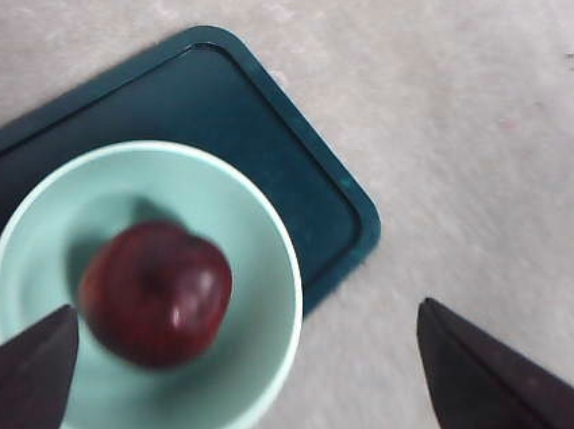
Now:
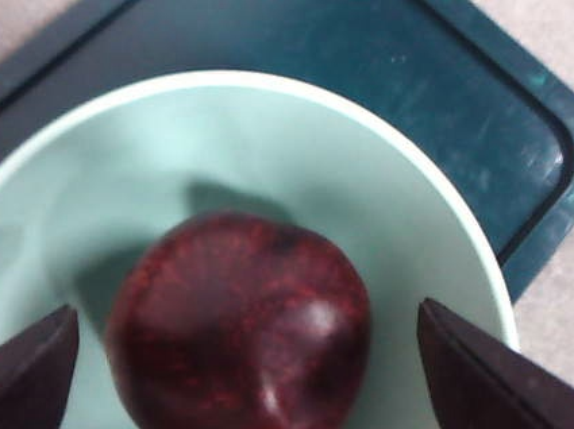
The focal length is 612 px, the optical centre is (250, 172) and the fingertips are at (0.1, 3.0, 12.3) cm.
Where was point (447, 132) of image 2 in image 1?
[291, 203]
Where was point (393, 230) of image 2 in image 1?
[251, 246]
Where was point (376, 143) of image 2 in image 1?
[247, 196]
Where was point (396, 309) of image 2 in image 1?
[246, 296]
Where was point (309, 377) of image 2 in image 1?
[197, 307]
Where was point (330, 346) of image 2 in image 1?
[210, 293]
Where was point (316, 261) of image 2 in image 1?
[207, 250]
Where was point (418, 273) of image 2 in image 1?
[260, 274]
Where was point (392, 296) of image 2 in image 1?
[245, 287]
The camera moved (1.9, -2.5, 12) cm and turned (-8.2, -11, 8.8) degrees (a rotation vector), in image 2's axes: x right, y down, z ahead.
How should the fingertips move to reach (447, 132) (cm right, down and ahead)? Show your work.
Same point in image 1: (291, 203)
Lens distortion: small
With the camera's turn undone = (291, 203) rotated by (8.2, 11, -8.8) degrees = (410, 99)
Parallax in x = 410 - 447 = -37 px
Pixels from centre = 410 - 250 = 160 px
Depth = (focal length * move right - pixels from centre * move ahead) / parallax = (612 * 1.9 - 160 * 12) / (-37) = (1162.8 - 1920) / (-37) = -757.2 / (-37) = 20.5 cm
Right of the camera = (x - centre x) * depth / focal length = (447 - 250) * 20.5 / 612 = 6.6 cm
Down from the camera = (y - centre y) * depth / focal length = (132 - 172) * 20.5 / 612 = -1.3 cm
From the fingertips = (right, down, depth) - fingertips = (6.6, -1.3, 20.5) - (0.1, 3.0, 12.3) = (6.5, -4.3, 8.2) cm
Between the fingers? no
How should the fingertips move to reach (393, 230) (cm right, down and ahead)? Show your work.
Same point in image 1: (251, 246)
Lens distortion: small
With the camera's turn undone = (251, 246) rotated by (8.2, 11, -8.8) degrees = (374, 149)
Parallax in y = 149 - 230 = -81 px
Pixels from centre = 149 - 172 = -23 px
Depth = (focal length * move down - pixels from centre * move ahead) / parallax = (612 * (-2.5) - (-23) * 12) / (-81) = (-1530 - (-276)) / (-81) = -1254 / (-81) = 15.5 cm
Right of the camera = (x - centre x) * depth / focal length = (393 - 250) * 15.5 / 612 = 3.6 cm
Down from the camera = (y - centre y) * depth / focal length = (230 - 172) * 15.5 / 612 = 1.5 cm
From the fingertips = (right, down, depth) - fingertips = (3.6, 1.5, 15.5) - (0.1, 3.0, 12.3) = (3.5, -1.5, 3.2) cm
Between the fingers? no
